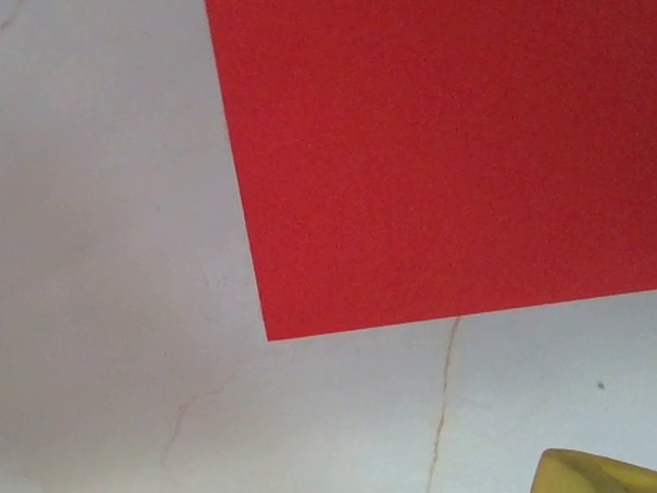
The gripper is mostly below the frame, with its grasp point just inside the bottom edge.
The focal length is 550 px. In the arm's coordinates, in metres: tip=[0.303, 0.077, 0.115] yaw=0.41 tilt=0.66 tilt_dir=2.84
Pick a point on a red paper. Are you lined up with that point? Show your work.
Red paper: at (467, 122)
Spot straight below the gripper: (417, 366)
Gap right in the picture ≈ 0.014 m
Gap up in the picture ≈ 0.078 m
Picture right, in the arm's axes = (cos(yaw), sin(yaw)) = (cos(0.41), sin(0.41)) = (0.917, 0.399)
Picture up, in the arm's axes = (-sin(yaw), cos(yaw)) = (-0.399, 0.917)
Move = gap right × picture right + gap up × picture up = 0.014 × (0.917, 0.399) + 0.078 × (-0.399, 0.917) = (-0.018, 0.077) m
Goal = tip + move = (0.303, 0.077) + (-0.018, 0.077) = (0.285, 0.154) m
Length of the move = √((-0.018)² + 0.077²) = 0.079 m
Lined up (within 0.02 m)? 0.079 ≥ 0.02, so no
